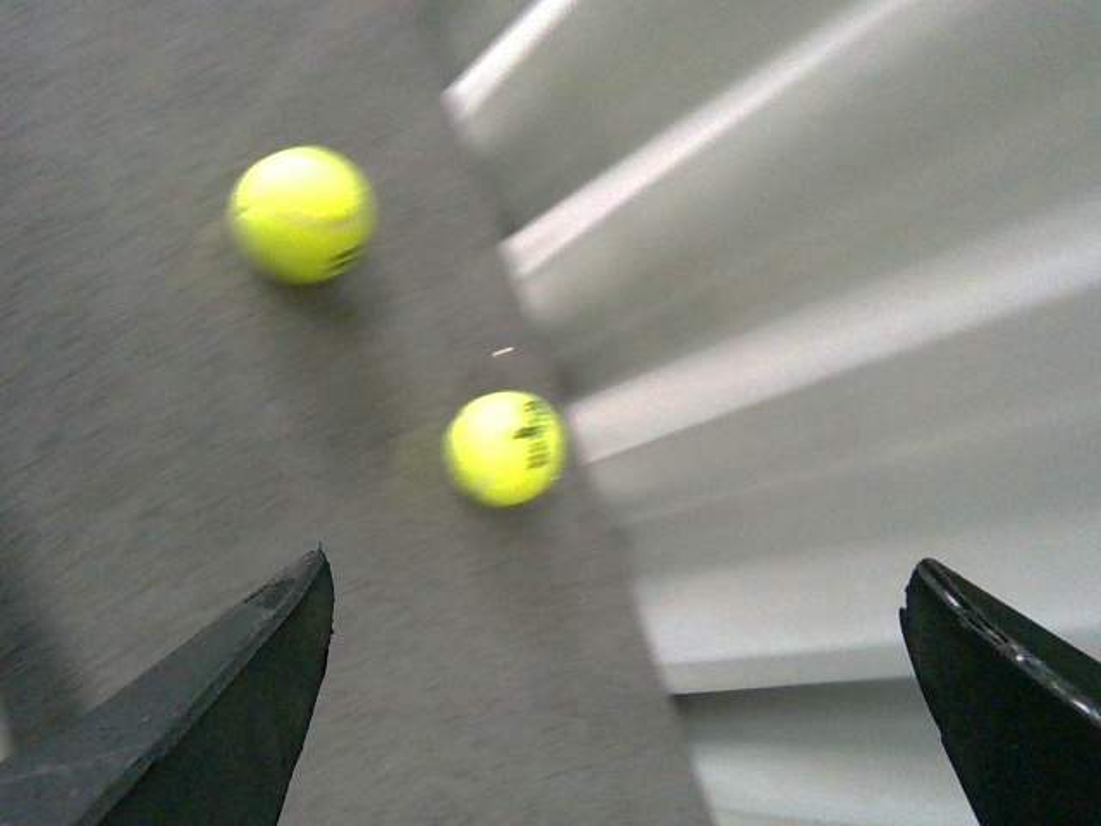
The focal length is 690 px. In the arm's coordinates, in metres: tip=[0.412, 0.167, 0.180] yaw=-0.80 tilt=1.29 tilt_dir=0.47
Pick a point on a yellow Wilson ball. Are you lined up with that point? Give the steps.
Yellow Wilson ball: at (506, 439)
Spot straight below the gripper: (40, 779)
Error right in the picture ≈ 0.150 m
Error up in the picture ≈ 0.195 m
Picture right, in the arm's axes = (cos(yaw), sin(yaw)) = (cos(-0.80), sin(-0.80)) = (0.697, -0.717)
Picture up, in the arm's axes = (-sin(yaw), cos(yaw)) = (0.717, 0.697)
Move = error right × picture right + error up × picture up = 0.150 × (0.697, -0.717) + 0.195 × (0.717, 0.697) = (0.244, 0.028) m
Target = tip + move = (0.412, 0.167) + (0.244, 0.028) = (0.656, 0.195) m
Distance to move = √(0.244² + 0.028²) = 0.246 m
Lined up (within 0.02 m)? 0.246 ≥ 0.02, so no
